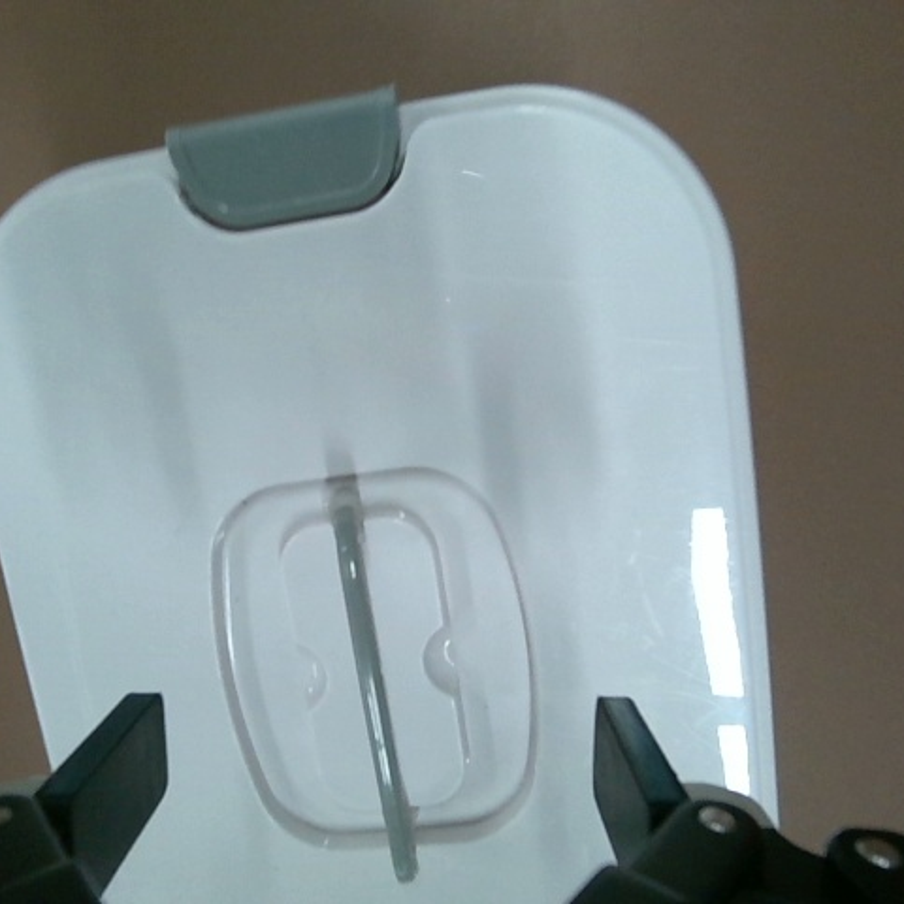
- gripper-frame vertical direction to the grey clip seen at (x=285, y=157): up
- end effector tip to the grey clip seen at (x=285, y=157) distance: 149 millimeters
